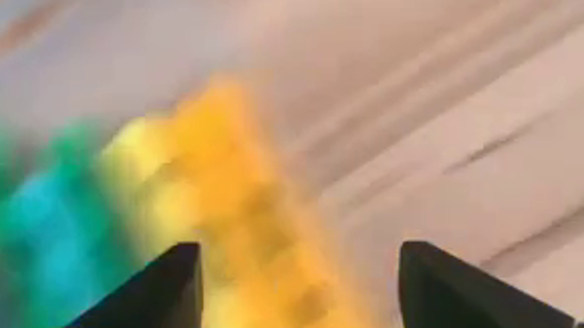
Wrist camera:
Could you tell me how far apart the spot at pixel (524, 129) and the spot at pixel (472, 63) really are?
I'd say 3.3 centimetres.
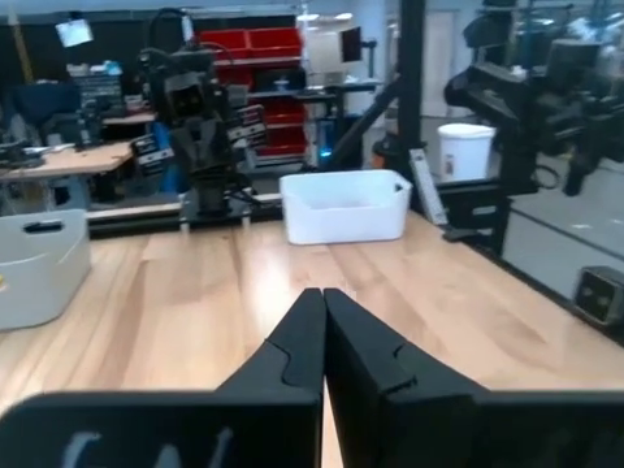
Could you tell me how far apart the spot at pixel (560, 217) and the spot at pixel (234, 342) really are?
I'd say 341.2 centimetres.
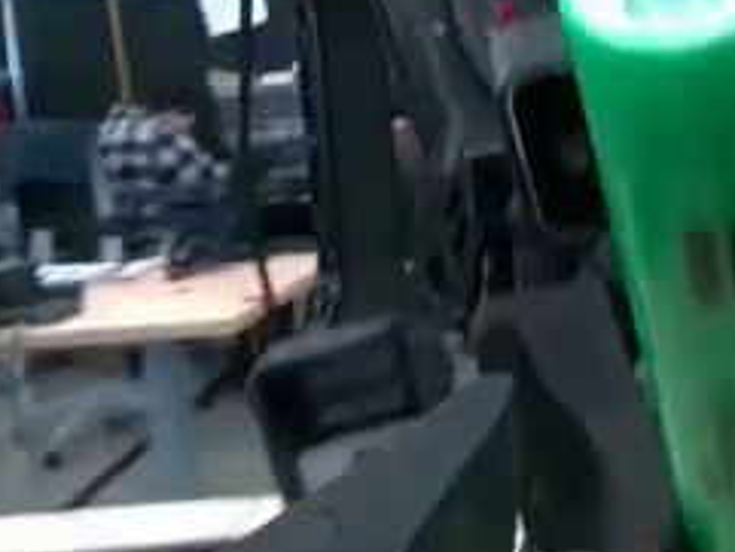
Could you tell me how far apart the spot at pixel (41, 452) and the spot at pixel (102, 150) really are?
I'd say 68.6 centimetres.
